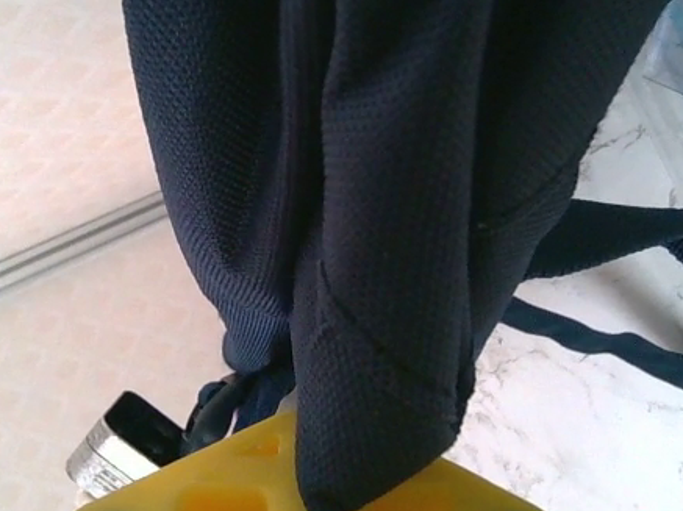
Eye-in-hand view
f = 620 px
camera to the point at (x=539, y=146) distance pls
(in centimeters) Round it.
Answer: Approx. 7 centimeters
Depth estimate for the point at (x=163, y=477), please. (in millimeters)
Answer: Approx. 73 millimeters
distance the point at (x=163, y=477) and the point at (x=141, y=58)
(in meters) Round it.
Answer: Approx. 0.05 meters
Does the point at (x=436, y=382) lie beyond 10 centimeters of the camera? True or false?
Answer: False
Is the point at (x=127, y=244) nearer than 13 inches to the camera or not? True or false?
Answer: False
